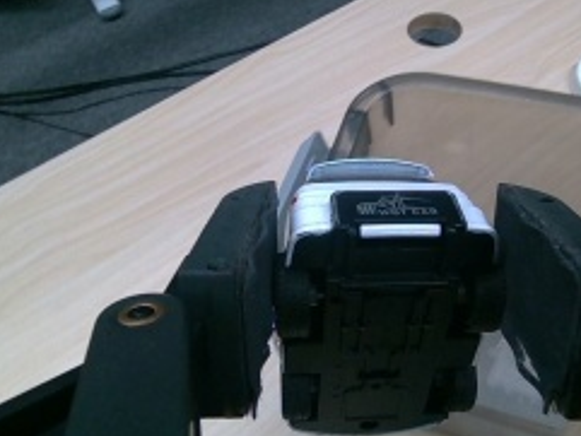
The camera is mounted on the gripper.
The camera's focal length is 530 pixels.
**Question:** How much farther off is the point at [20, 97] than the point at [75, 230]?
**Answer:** roughly 106.6 centimeters

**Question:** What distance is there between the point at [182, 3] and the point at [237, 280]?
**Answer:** roughly 168.9 centimeters

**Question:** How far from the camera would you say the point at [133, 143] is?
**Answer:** roughly 44.4 centimeters

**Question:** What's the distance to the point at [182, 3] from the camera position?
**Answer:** roughly 160.0 centimeters

